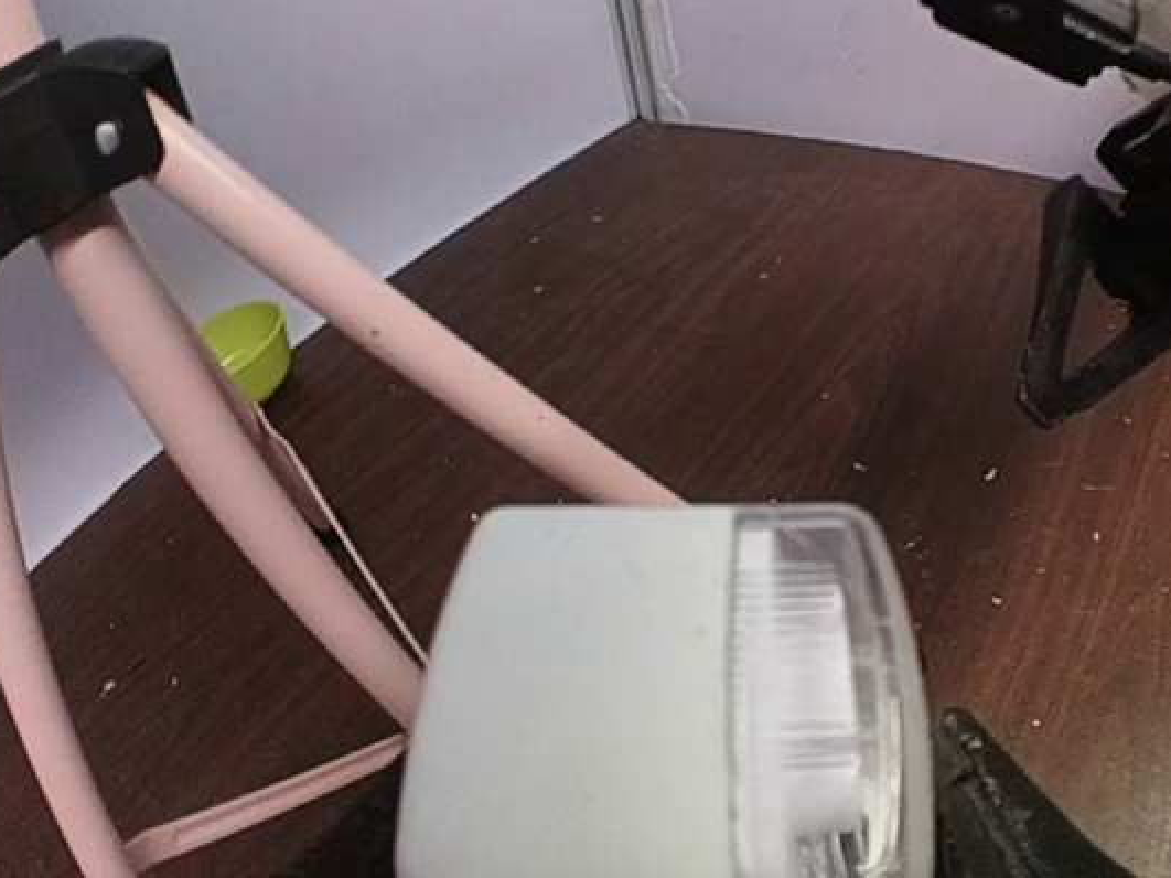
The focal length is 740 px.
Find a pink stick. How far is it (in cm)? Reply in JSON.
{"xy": [201, 177], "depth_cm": 11.0}
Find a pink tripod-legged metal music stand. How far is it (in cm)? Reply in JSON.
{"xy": [241, 468], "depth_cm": 15.2}
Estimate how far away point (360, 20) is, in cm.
55.7
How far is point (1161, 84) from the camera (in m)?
0.180
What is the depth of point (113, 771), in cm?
26.6
